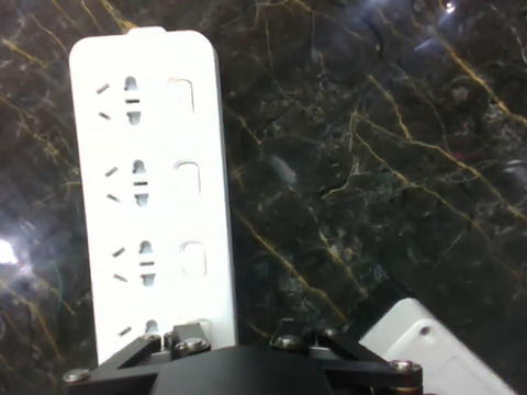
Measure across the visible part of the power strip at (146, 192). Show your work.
Physical size ~ 7.1 cm
Opposite edges: (84, 198), (225, 185)
Size in the image = sqrt((225 - 84)**2 + (198 - 185)**2) = 142 px
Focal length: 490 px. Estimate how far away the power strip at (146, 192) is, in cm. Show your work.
Depth = focal length * physical size / size in the image = 490 * 7.1 / 142 = 24.5 cm
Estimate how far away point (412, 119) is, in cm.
26.9
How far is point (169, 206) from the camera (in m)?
0.25
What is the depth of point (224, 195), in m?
0.25
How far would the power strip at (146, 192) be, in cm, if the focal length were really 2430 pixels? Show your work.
Depth = focal length * physical size / size in the image = 2430 * 7.1 / 142 = 121.5 cm
